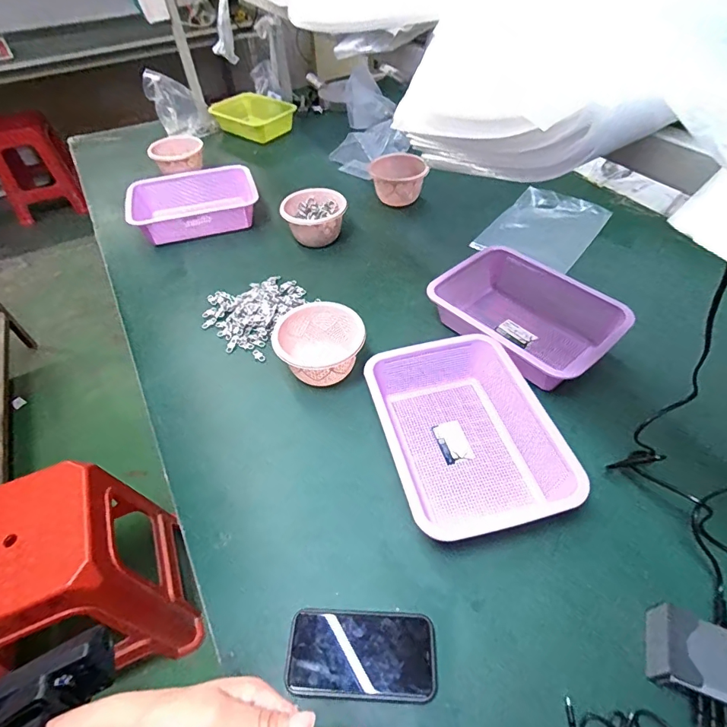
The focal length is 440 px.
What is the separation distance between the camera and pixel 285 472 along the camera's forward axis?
2.064 feet

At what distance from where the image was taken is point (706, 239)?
0.945ft

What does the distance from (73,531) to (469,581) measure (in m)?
0.708

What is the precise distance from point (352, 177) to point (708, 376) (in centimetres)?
93.2

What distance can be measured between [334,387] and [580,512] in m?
0.408

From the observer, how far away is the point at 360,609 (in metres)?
0.511

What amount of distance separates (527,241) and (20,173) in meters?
2.172

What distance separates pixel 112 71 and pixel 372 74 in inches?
38.95

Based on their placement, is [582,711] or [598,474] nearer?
[582,711]

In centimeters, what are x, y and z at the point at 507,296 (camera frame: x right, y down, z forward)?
(27.6, -12.7, 84.2)

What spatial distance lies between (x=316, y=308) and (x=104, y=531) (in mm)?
605

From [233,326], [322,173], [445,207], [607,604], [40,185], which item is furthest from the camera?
[40,185]

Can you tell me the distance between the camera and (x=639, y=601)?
509 millimetres

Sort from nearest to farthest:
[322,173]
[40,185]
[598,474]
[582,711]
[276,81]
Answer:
1. [582,711]
2. [598,474]
3. [322,173]
4. [276,81]
5. [40,185]

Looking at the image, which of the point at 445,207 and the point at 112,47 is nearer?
the point at 445,207

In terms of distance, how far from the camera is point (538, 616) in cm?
50.2

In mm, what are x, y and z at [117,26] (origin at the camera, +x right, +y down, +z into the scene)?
(-791, -1082, 1416)

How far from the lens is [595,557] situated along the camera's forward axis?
1.796 ft

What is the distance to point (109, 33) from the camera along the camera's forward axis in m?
1.425

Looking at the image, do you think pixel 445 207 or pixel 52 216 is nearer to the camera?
pixel 445 207

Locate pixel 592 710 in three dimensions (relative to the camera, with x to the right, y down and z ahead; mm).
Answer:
(230, 349, 442)

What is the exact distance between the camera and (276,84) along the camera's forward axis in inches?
57.14

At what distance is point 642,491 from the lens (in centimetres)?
59.2
